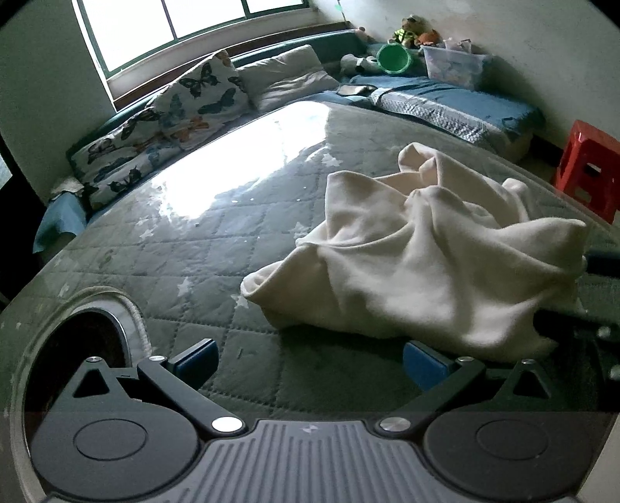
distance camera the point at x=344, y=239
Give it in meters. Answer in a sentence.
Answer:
The distance from the camera to the point at x=344, y=239 is 0.2 meters.
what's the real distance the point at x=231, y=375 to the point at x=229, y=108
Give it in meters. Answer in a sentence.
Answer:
A string stretched from the point at x=231, y=375 to the point at x=229, y=108 would measure 1.7 meters.
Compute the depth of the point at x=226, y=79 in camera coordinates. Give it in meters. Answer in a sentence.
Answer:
Along the camera's viewing axis, the point at x=226, y=79 is 1.4 meters out.
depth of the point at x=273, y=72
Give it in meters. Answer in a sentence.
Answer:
Relative to the camera, the point at x=273, y=72 sits at a depth of 1.5 meters.
